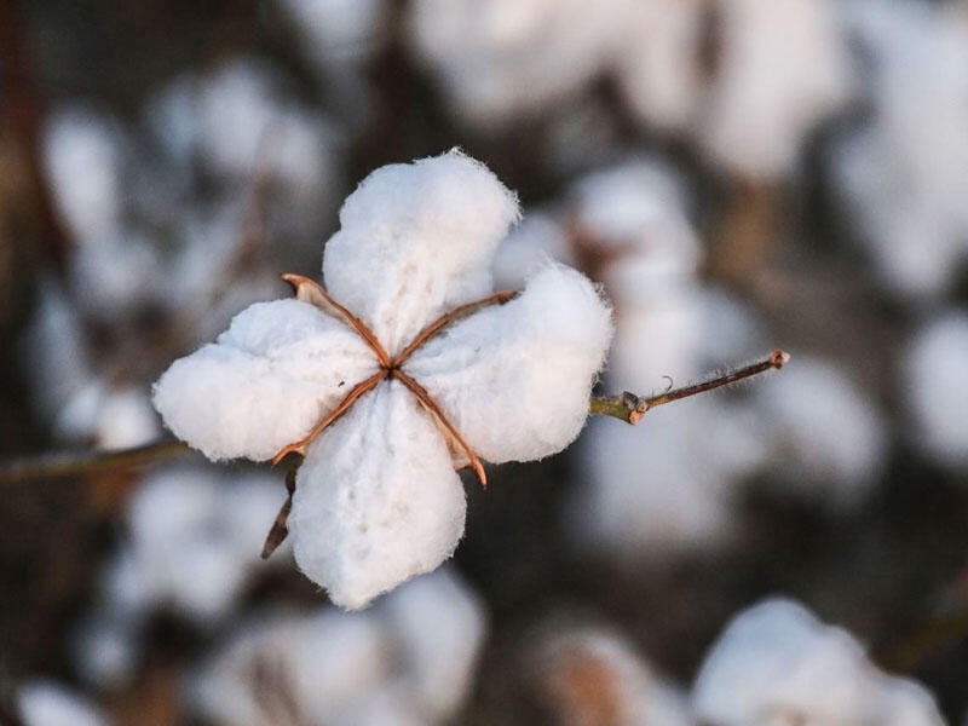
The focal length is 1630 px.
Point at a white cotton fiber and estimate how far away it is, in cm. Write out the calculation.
Position in the image: (376, 500)
Edge pixels: (343, 606), (408, 391)
Size in the image = √((408 - 343)² + (606 - 391)²) = 225 px
True size ≈ 4.0 cm
Distance from the camera = focal length × true size / size in the image = 1630 × 4.0 / 225 = 29.0 cm
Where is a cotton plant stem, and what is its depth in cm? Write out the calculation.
Position in the image: (644, 405)
Edge pixels: (593, 415), (789, 357)
Size in the image = √((789 - 593)² + (415 - 357)²) = 204 px
True size ≈ 3.7 cm
Distance from the camera = focal length × true size / size in the image = 1630 × 3.7 / 204 = 29.6 cm
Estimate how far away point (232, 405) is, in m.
0.29
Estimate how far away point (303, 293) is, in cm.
30.8
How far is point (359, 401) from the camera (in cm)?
30.2
